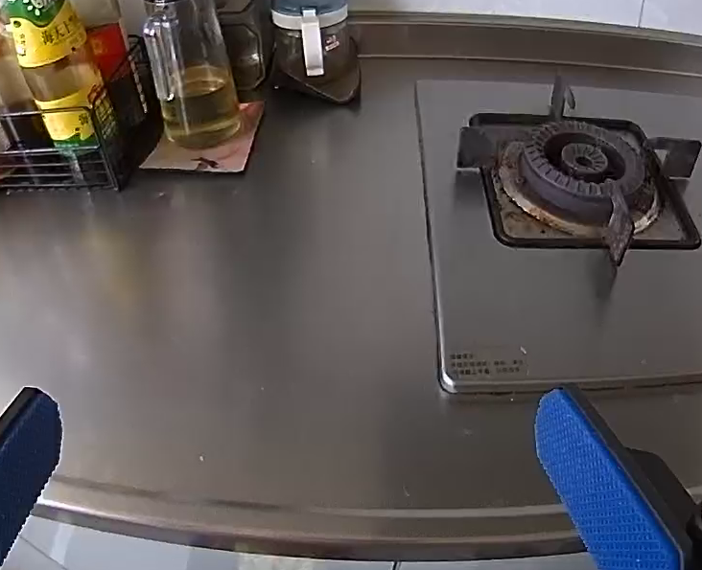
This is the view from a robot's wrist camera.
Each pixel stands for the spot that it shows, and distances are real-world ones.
Query: How far are pixel (211, 447) and pixel (701, 384) from each other?
Result: 0.338 meters.
Query: Find the distance between pixel (36, 137) and the camera.
Result: 0.493 meters.
Query: From this vantage point, how far off is pixel (311, 139)?
Result: 0.572 meters.
Query: Please tell me the depth of pixel (58, 291) as seen from the camera.
Result: 0.435 meters.
Query: Length of the straight line joining pixel (58, 291) and pixel (36, 137)?
Result: 0.170 meters.
